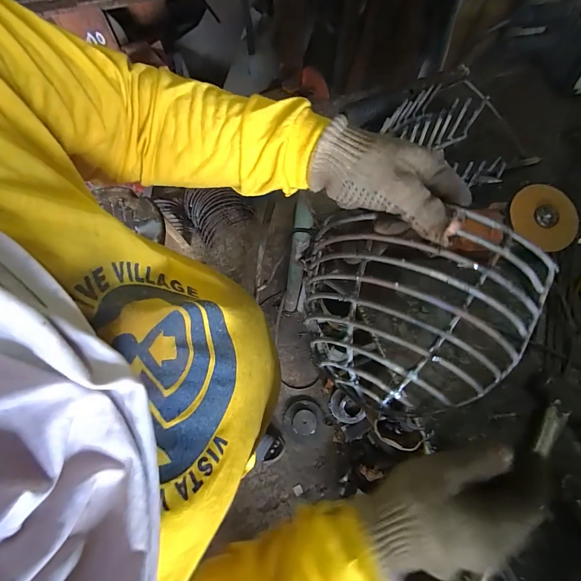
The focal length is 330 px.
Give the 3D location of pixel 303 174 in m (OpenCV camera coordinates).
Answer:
(0.012, -0.106, 0.300)

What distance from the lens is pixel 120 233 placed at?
22.6 centimetres

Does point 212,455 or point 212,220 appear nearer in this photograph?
point 212,455

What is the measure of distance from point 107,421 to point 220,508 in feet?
0.496

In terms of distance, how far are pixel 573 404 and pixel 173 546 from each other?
445mm

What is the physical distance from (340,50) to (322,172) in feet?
3.786

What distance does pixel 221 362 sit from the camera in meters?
0.287

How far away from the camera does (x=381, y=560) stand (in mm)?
249

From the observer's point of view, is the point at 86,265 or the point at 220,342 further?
the point at 220,342

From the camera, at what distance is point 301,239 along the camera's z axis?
85.3cm

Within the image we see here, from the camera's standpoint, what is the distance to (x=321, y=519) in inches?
11.11

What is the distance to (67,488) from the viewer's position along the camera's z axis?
154 millimetres

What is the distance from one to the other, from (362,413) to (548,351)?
755 mm

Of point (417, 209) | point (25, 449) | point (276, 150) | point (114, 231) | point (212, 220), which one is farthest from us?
point (212, 220)

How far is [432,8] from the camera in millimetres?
1063

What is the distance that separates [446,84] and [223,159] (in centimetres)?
46.0

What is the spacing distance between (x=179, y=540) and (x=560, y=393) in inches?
17.11

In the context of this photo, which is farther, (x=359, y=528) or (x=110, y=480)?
(x=359, y=528)

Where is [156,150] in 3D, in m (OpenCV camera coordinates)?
(-0.118, -0.125, 0.297)

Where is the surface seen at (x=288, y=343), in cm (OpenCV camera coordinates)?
(-0.7, 21.3, 134.7)

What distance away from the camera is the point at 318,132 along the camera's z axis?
10.60 inches

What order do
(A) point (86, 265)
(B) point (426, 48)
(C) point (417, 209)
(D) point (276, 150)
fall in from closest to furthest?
(A) point (86, 265) → (C) point (417, 209) → (D) point (276, 150) → (B) point (426, 48)

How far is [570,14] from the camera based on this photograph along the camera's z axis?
1.809 feet
